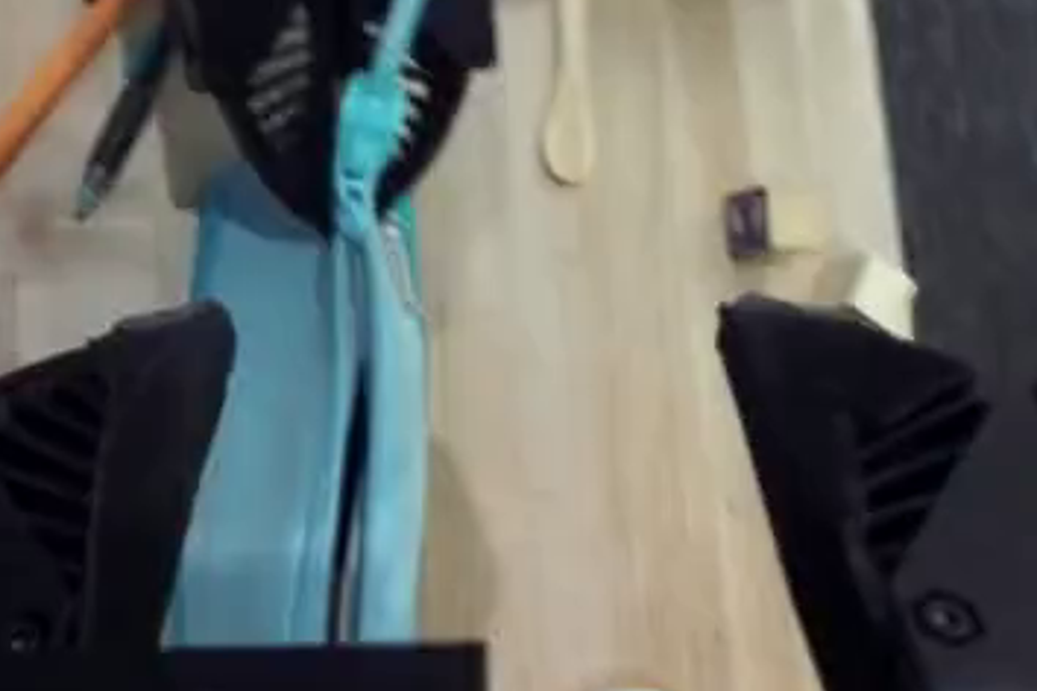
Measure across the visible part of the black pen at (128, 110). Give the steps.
Real size ≈ 7.8 cm
Edge pixels: (92, 211), (164, 16)
Size in pixels = √((164 − 92)² + (211 − 16)²) = 208 px
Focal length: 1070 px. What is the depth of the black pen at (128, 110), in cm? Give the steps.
Distance from the camera = focal length × real size ÷ size in pixels = 1070 × 7.8 ÷ 208 = 40.1 cm
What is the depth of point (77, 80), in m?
0.382
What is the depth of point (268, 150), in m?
0.305
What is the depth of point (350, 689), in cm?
9.8
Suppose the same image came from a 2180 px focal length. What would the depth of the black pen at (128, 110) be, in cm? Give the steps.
Distance from the camera = focal length × real size ÷ size in pixels = 2180 × 7.8 ÷ 208 = 81.8 cm
